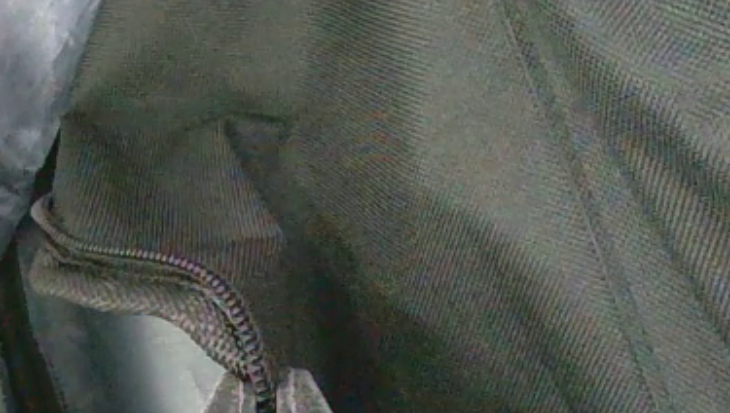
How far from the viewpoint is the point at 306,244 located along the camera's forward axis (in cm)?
21.4

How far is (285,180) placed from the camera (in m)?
0.22

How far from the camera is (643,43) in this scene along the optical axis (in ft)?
0.52

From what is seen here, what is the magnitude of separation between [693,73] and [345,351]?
0.10 meters

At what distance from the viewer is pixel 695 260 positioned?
16.6 cm

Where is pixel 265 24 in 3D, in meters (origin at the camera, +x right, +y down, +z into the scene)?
(-0.026, -0.045, 0.218)

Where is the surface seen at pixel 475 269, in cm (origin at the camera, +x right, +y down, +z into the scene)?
(2.4, 1.4, 18.9)

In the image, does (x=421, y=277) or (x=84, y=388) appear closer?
(x=421, y=277)

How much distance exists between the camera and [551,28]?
176mm

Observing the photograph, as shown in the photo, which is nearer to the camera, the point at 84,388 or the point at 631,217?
the point at 631,217

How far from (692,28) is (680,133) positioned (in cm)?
1.8

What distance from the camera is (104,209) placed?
0.21 meters

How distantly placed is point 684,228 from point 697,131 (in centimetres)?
2.1

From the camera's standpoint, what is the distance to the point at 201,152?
22.5cm

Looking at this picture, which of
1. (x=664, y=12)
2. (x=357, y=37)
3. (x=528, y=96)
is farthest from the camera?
(x=357, y=37)

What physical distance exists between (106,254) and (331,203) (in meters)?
0.06

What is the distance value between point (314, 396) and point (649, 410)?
0.262ft

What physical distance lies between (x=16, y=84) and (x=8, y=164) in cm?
2.2

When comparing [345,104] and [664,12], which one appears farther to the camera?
[345,104]

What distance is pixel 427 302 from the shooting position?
0.642ft

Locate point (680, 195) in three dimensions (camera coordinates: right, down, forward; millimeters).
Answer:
(57, -1, 162)

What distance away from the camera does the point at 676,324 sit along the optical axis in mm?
169

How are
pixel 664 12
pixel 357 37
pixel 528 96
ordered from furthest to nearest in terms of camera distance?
pixel 357 37, pixel 528 96, pixel 664 12
